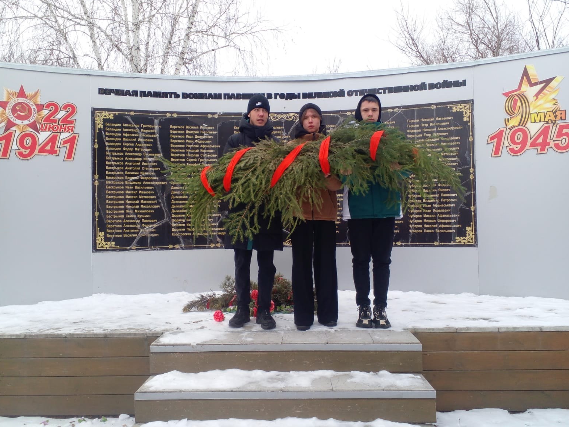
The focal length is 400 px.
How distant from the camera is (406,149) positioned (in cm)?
292

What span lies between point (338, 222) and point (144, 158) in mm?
2454

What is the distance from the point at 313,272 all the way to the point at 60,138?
131 inches

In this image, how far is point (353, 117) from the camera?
3158 millimetres

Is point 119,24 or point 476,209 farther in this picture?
point 119,24

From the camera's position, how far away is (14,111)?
180 inches

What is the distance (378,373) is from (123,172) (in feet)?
11.9

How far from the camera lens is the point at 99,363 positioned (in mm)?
3164

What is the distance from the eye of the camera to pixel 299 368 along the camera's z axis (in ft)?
9.11

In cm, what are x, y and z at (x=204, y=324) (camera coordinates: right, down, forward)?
(-69, 96, 346)

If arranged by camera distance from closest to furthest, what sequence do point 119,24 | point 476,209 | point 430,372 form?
point 430,372, point 476,209, point 119,24

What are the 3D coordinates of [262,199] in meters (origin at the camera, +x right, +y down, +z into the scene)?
(-0.16, -0.10, 2.96)

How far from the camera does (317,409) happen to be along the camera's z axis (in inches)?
95.9

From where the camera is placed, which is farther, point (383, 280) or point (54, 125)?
point (54, 125)

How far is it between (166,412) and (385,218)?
2092 millimetres

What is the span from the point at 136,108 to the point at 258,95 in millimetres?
2090

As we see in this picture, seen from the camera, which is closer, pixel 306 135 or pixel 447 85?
pixel 306 135

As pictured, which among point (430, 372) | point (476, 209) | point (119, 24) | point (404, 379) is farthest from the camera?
point (119, 24)

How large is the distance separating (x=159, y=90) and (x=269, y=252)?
277 centimetres

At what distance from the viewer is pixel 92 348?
3.16 meters

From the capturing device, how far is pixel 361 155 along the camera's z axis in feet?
9.67

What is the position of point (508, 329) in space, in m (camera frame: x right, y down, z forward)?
(1.72, 0.89, 3.07)

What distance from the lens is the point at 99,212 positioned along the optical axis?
4703 millimetres
